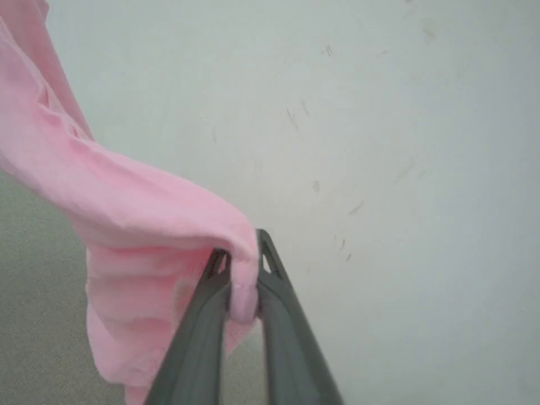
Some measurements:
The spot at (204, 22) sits 42.4 cm from the camera.
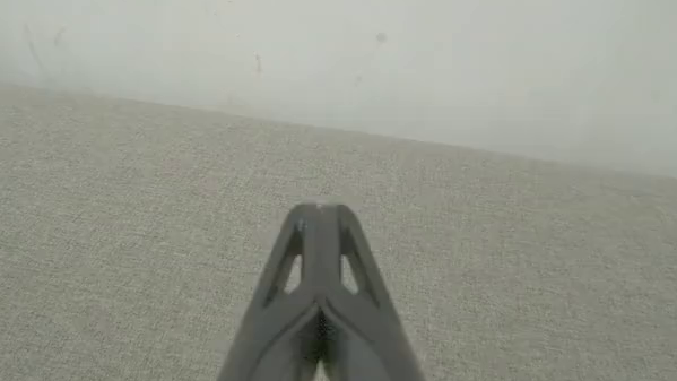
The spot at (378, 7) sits 52.4 cm from the camera.
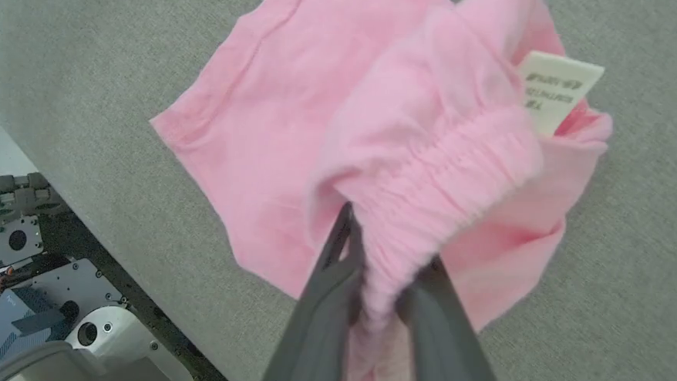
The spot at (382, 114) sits 8.5 cm from the camera.
